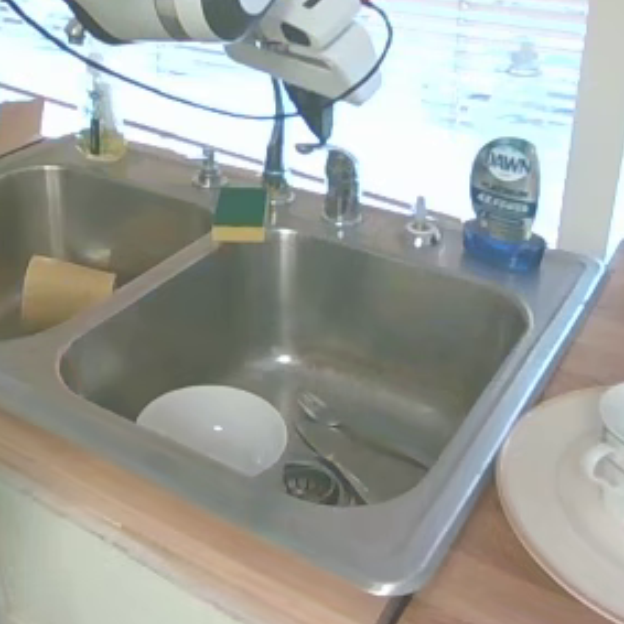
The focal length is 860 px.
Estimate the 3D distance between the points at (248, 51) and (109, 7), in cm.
21.0
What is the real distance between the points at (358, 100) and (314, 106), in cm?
9.5
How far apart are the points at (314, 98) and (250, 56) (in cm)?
8.3
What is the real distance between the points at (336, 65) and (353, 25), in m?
0.043
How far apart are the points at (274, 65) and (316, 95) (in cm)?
5.4
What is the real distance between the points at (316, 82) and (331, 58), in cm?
6.4
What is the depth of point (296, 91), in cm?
90.4
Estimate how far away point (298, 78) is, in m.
0.864
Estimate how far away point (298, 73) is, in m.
0.858
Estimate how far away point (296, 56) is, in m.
0.841
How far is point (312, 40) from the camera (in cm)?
76.8
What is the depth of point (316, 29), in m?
0.767
